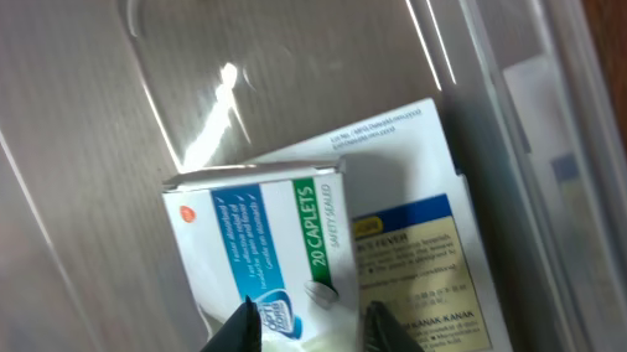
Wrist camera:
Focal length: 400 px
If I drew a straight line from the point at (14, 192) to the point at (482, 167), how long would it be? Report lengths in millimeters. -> 218
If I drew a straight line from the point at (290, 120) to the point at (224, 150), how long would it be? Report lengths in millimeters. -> 31
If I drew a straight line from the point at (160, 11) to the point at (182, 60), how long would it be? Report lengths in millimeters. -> 21
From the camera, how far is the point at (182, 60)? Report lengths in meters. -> 0.165
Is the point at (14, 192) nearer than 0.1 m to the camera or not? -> no
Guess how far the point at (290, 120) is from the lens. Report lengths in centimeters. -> 15.9
